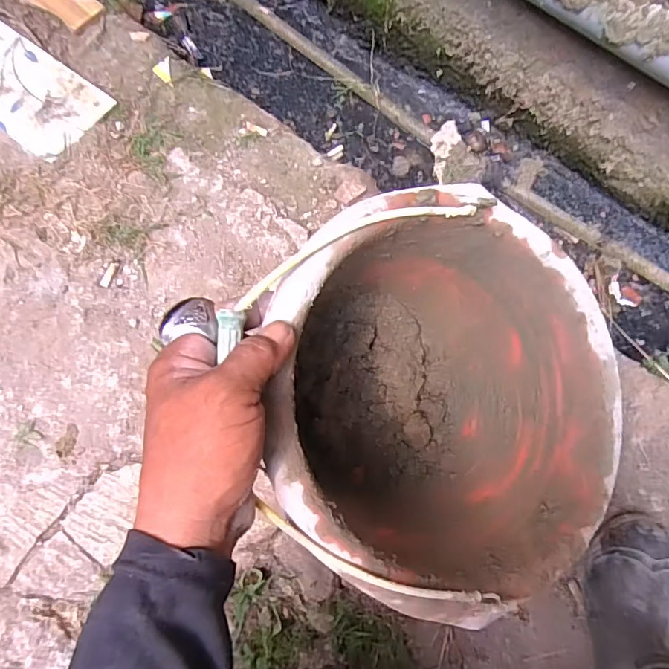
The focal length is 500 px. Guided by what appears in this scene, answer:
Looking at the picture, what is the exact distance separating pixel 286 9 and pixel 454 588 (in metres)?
0.82

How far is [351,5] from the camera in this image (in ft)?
2.37

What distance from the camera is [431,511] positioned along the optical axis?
1.421 feet

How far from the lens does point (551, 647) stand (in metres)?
0.50

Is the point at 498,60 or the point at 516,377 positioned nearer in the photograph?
the point at 516,377

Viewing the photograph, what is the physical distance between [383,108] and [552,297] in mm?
464

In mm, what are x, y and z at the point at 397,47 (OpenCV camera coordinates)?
(92, -422, 734)

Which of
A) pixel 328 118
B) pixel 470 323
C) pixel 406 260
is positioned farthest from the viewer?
pixel 328 118

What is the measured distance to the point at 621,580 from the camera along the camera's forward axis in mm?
486

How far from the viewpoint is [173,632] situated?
20.5cm

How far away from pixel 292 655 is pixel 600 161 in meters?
0.72

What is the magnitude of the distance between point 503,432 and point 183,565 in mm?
333

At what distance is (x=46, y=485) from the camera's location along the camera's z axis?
505 millimetres

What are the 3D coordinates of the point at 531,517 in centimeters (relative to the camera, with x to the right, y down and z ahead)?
(15.2, 14.2, 38.9)

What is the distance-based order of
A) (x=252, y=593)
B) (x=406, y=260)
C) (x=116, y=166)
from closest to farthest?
1. (x=406, y=260)
2. (x=252, y=593)
3. (x=116, y=166)

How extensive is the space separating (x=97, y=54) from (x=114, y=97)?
6.6 cm

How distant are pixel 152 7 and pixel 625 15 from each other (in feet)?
2.15

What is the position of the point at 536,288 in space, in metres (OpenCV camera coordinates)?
(0.163, -0.037, 0.407)

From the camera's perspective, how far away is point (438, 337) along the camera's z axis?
1.659ft

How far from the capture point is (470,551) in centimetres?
36.0

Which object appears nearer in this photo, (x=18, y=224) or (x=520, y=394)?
(x=520, y=394)

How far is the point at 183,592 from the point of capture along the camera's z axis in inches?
8.21

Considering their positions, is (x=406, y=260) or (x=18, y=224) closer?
(x=406, y=260)
